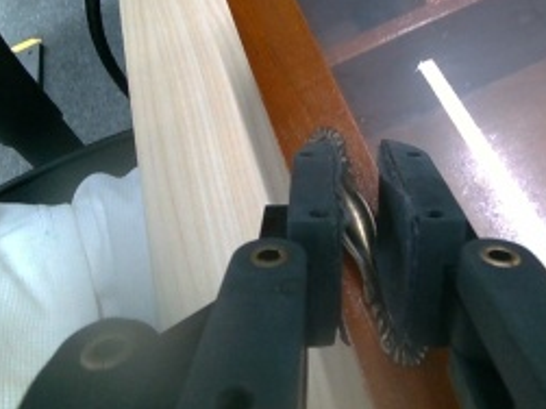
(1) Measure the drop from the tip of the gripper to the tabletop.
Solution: The drop is 6.5 cm.
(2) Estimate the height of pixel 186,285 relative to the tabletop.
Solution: Its height is 0.0 cm.
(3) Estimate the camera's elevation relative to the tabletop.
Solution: The camera is at 16.6 cm.
